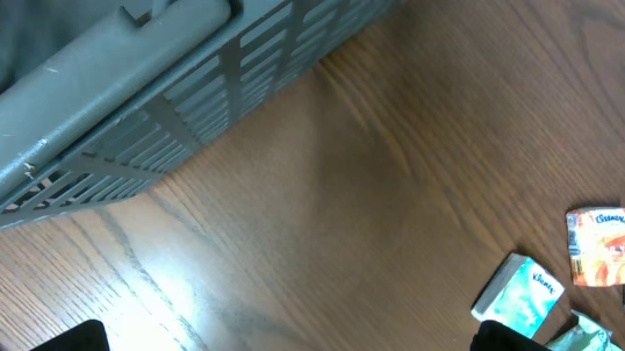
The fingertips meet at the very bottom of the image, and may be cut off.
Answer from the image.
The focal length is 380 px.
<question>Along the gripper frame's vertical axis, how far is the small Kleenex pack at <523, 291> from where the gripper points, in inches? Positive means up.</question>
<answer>-5.8</answer>
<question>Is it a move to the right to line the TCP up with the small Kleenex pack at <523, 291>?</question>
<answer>yes</answer>
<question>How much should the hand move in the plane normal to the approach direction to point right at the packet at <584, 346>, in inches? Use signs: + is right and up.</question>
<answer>(+11.7, -8.4)</answer>
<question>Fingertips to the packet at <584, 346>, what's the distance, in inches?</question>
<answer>16.5</answer>
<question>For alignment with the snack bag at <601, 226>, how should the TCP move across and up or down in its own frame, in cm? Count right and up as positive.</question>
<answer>(+29.7, -9.7)</answer>
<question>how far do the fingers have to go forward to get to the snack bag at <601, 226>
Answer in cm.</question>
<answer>24.1</answer>
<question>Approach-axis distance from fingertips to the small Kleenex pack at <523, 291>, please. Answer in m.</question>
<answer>0.208</answer>
